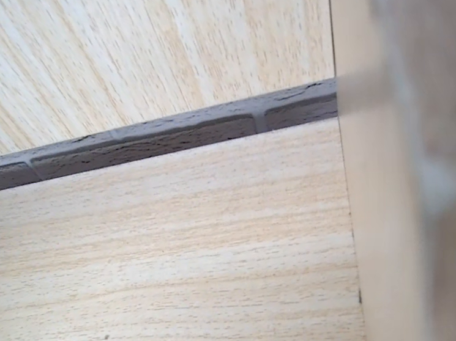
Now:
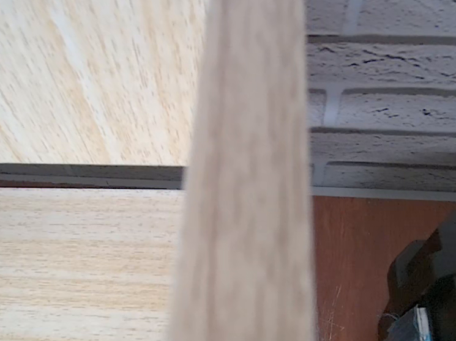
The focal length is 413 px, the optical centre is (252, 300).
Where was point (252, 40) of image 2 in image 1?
out of view
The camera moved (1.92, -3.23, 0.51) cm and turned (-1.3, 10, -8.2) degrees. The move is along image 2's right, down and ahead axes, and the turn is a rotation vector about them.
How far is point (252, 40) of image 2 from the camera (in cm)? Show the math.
In image 1: out of view, so can't triangulate
Depth by eye ≈ 6.2 cm
